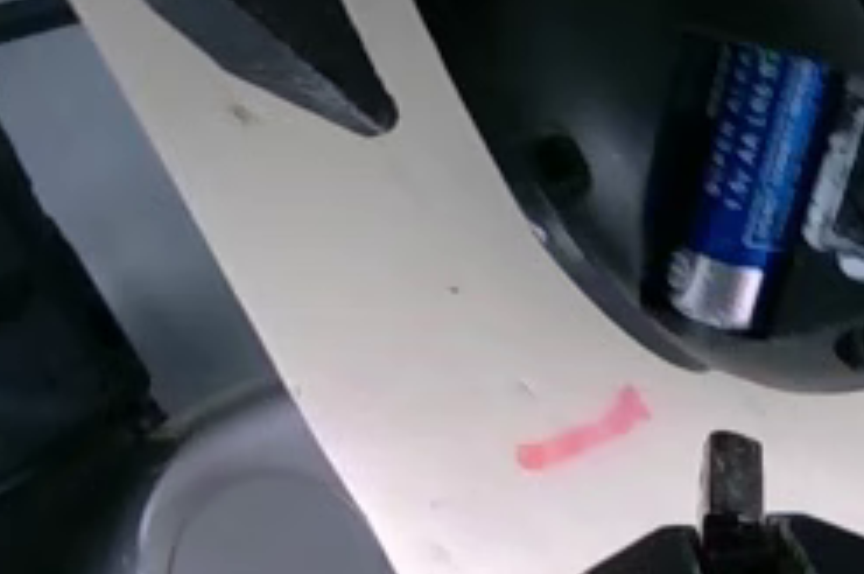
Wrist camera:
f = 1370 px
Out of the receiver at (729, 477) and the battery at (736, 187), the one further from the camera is the battery.
